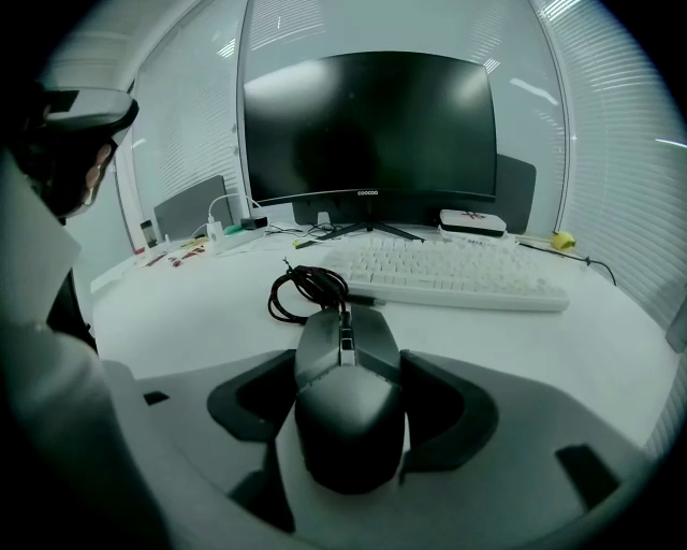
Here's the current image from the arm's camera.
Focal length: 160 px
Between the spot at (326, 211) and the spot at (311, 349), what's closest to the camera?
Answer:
Comparing how far the spot at (326, 211) and the spot at (311, 349) are from the camera, the nearer is the spot at (311, 349).
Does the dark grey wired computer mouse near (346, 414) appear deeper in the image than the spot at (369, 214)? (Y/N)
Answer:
N
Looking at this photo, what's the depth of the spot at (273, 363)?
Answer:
The distance between the lens and the spot at (273, 363) is 8.1 cm.
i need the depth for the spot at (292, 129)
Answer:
The spot at (292, 129) has a depth from the camera of 29.4 cm.
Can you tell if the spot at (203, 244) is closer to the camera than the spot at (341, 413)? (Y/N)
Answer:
N
